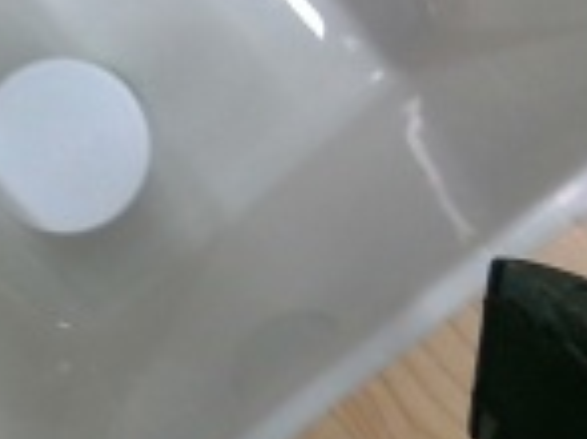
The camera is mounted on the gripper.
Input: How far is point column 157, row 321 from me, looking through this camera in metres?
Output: 0.234 m.
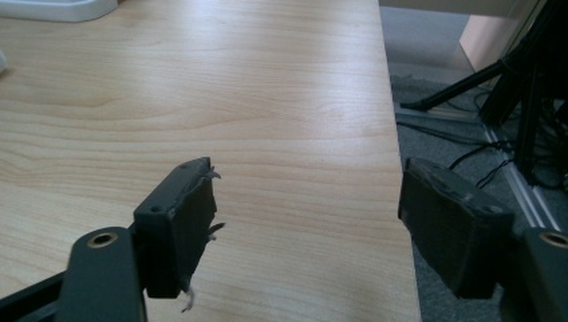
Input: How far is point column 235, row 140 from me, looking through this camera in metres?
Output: 0.180 m.
